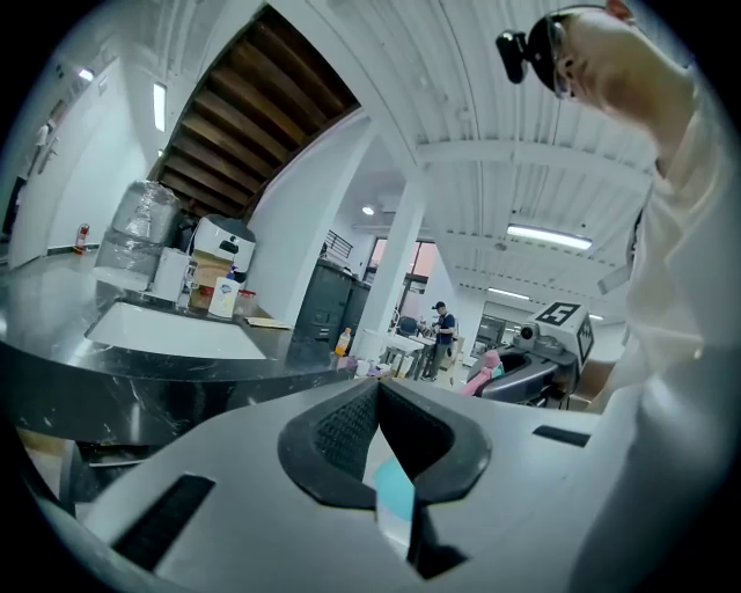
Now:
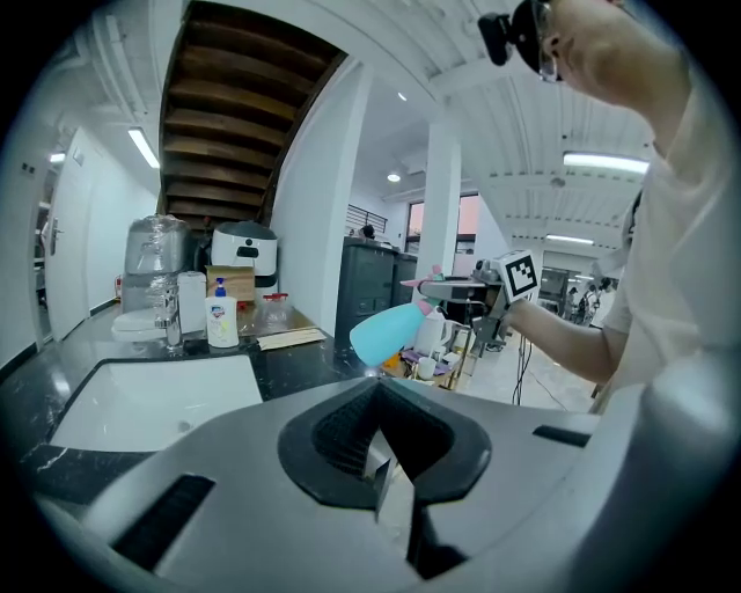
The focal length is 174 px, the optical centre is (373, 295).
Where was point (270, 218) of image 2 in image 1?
[249, 219]
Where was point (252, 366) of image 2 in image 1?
[245, 335]
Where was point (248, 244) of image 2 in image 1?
[231, 240]
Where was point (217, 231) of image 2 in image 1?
[206, 218]
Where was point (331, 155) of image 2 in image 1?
[324, 191]
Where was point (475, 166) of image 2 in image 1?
[436, 221]
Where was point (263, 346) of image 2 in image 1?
[251, 322]
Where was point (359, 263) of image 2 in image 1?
[323, 281]
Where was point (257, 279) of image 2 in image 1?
[233, 273]
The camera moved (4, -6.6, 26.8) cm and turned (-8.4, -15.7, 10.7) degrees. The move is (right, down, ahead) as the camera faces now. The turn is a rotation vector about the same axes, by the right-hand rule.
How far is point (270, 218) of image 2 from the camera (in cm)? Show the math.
In image 1: (249, 219)
Lens distortion: too large to triangulate
Estimated depth ≈ 204.7 cm
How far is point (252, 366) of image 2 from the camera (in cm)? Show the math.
In image 1: (245, 335)
Lens distortion: too large to triangulate
Estimated depth ≈ 35.7 cm
